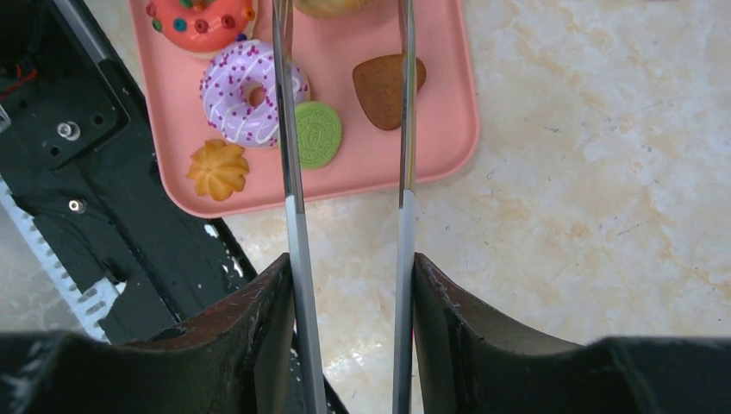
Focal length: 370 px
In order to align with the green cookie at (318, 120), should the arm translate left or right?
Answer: Left
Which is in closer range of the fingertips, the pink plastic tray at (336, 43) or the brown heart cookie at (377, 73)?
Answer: The brown heart cookie
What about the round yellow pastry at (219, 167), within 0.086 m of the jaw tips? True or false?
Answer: False
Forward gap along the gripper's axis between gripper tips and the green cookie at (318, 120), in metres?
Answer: Around 0.115 m
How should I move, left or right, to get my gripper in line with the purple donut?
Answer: Left
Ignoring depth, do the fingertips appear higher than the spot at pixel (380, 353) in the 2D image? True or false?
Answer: True
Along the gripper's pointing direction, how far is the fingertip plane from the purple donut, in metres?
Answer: Around 0.134 m
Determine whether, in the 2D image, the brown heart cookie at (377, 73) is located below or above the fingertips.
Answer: Above
